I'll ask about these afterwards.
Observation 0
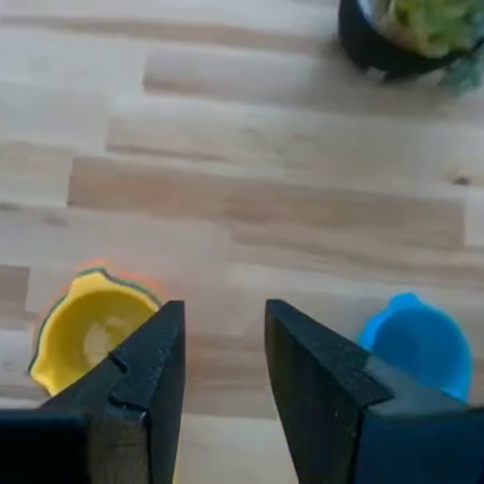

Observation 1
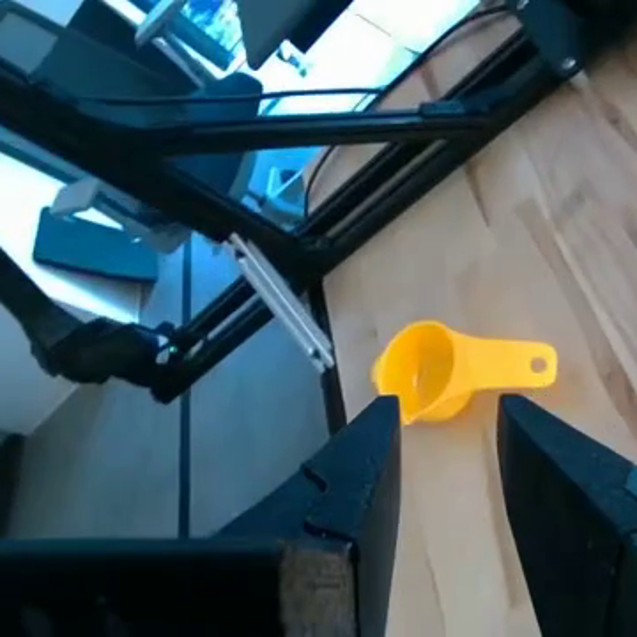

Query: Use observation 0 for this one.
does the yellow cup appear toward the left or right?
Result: left
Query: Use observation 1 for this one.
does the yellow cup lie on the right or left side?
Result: right
